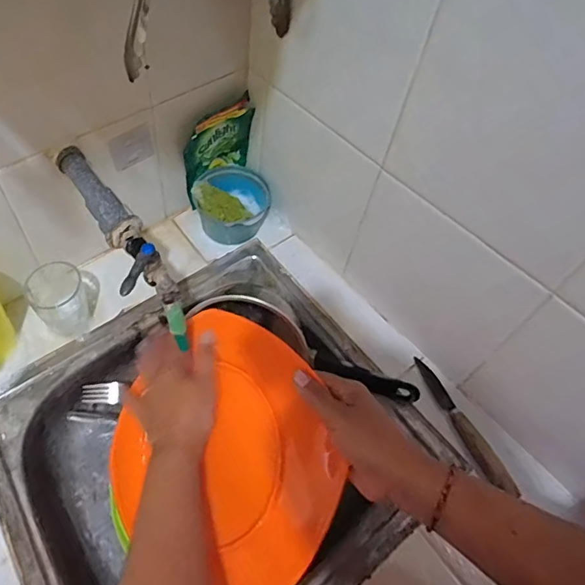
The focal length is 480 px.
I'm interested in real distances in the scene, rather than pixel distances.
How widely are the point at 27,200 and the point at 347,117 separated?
0.382 m

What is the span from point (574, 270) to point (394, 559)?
0.339m

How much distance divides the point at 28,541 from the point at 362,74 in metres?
0.584

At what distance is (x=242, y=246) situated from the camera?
2.392 ft

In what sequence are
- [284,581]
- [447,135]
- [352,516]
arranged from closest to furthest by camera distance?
[447,135] < [284,581] < [352,516]

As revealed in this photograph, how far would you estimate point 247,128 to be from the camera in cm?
68.1

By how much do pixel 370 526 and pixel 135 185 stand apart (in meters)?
0.485

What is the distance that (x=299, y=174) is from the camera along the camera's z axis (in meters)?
0.659

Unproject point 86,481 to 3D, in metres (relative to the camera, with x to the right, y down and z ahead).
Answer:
(-0.267, 0.233, 0.639)

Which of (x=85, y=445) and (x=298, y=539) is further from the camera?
(x=85, y=445)

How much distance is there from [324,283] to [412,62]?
36.2 centimetres

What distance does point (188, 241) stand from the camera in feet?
2.363

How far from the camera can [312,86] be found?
20.95 inches

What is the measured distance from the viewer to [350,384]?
0.501 metres

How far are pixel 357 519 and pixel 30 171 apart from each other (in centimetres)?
51.2

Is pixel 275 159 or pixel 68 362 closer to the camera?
pixel 68 362

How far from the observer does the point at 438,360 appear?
67.0cm

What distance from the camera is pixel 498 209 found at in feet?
1.525

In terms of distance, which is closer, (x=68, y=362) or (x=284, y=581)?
(x=284, y=581)

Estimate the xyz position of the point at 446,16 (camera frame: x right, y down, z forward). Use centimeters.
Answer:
(12.3, -22.4, 37.1)

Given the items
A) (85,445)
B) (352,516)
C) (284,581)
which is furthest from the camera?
(85,445)

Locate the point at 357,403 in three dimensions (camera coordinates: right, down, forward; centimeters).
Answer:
(5.4, 9.4, 47.8)

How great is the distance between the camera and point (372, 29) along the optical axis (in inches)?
16.88
